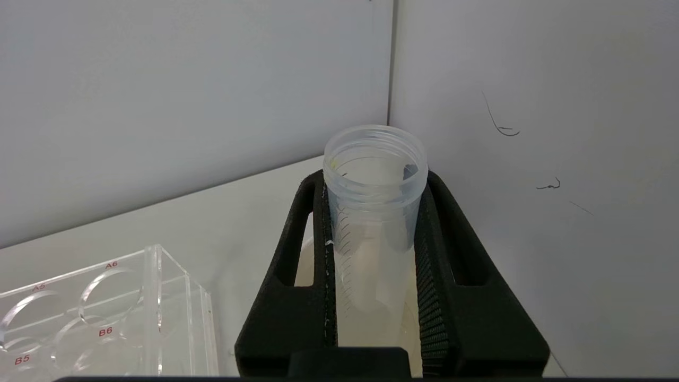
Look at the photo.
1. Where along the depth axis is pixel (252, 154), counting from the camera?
31.2 centimeters
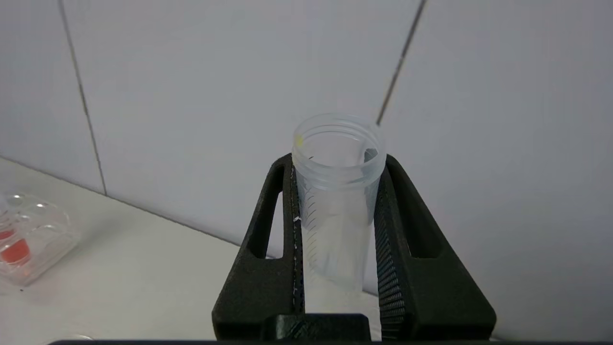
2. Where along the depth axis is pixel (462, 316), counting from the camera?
9.2 centimeters
